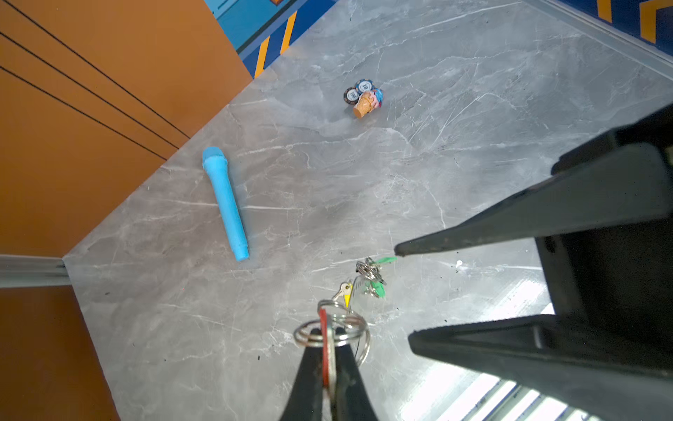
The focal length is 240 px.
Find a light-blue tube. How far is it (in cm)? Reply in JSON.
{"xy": [225, 204], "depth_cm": 46.8}
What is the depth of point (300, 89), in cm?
54.2
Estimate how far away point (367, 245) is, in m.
0.43
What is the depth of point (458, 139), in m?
0.45
